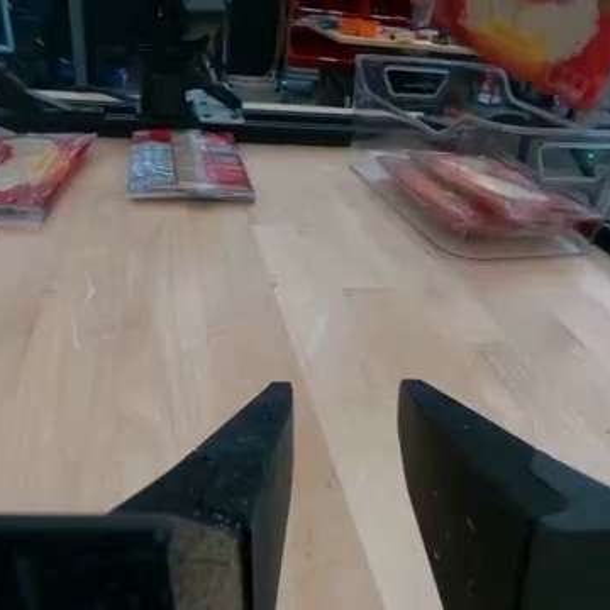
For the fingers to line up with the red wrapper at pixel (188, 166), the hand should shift 10.3 centimetres left.
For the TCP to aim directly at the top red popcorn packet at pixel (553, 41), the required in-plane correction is 16.8 centimetres right and 9.5 centimetres up.
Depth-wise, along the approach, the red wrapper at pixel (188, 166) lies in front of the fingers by 40.4 centimetres.
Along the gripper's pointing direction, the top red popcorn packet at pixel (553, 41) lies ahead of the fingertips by 31.9 centimetres.
